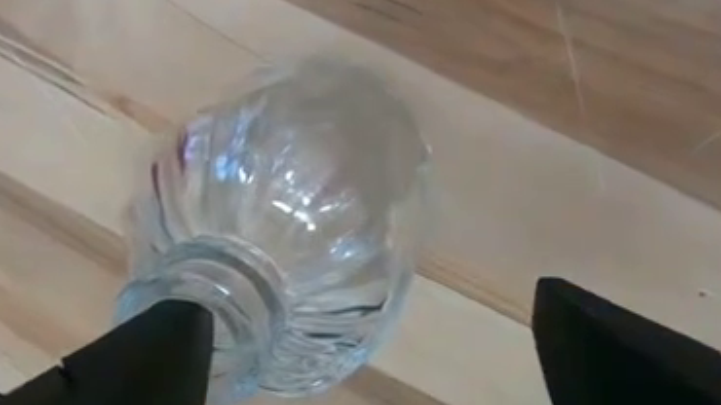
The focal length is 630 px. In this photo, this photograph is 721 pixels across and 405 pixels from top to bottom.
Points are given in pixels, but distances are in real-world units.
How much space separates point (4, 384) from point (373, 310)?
0.18m

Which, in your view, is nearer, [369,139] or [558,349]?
[558,349]

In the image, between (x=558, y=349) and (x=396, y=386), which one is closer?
(x=558, y=349)

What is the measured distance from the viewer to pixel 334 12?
0.16m

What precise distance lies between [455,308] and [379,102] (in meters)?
0.06

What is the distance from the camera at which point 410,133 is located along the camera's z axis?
164 mm

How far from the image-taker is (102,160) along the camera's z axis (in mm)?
185

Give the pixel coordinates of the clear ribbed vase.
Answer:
(285, 219)

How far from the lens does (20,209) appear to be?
0.650ft

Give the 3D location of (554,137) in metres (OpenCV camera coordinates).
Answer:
(0.047, -0.016, 0.158)

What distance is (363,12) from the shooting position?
0.15 m

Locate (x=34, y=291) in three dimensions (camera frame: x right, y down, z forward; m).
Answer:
(-0.113, 0.031, 0.210)

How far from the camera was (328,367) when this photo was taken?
0.418ft

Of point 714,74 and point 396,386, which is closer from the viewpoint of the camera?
point 714,74

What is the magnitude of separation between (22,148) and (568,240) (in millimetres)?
163

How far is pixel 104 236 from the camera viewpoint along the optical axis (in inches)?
7.71

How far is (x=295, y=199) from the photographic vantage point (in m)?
0.12

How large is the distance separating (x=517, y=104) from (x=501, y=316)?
2.40 inches
